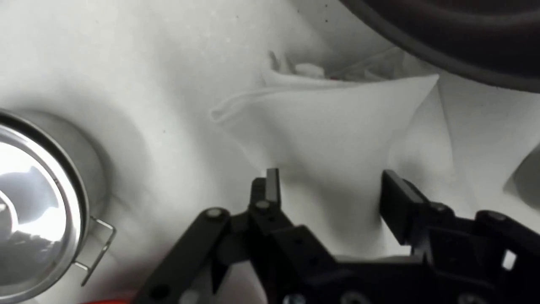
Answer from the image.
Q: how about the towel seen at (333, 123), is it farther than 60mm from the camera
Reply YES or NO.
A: YES
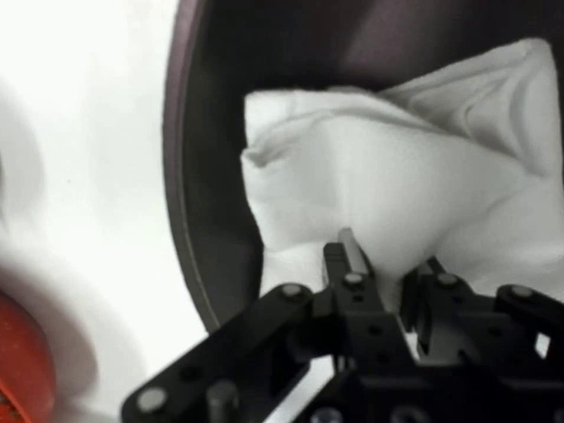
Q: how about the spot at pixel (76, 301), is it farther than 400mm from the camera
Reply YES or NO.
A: NO
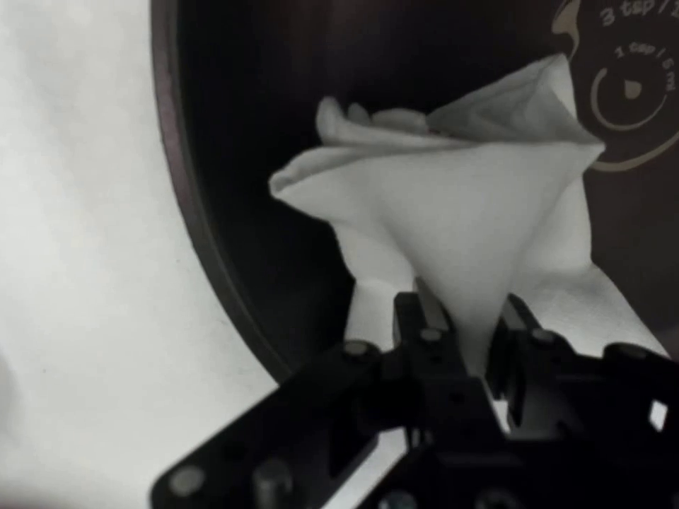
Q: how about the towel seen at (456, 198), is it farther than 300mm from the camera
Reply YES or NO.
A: NO
